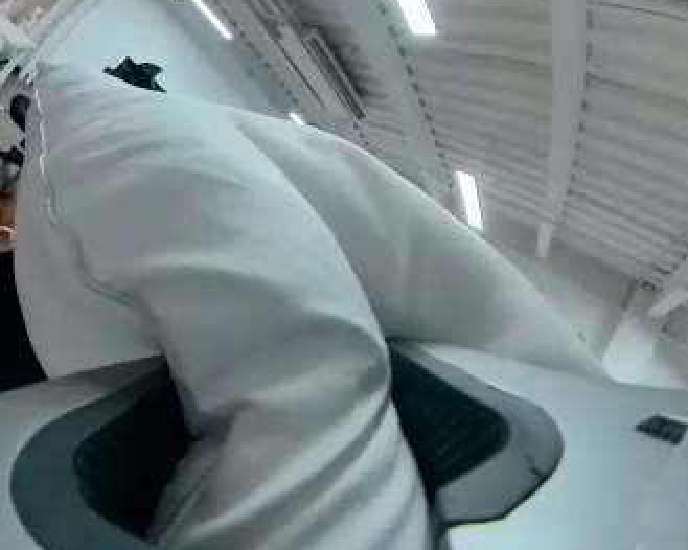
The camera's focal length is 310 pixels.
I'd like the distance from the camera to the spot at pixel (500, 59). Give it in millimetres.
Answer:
2042
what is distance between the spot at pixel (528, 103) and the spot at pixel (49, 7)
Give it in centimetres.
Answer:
598.4
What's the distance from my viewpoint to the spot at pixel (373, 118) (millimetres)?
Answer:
4312
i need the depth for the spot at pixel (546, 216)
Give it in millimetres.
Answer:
3366
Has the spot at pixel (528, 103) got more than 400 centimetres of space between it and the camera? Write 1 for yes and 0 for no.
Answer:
0
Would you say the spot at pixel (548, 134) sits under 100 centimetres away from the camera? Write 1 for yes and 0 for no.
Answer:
0
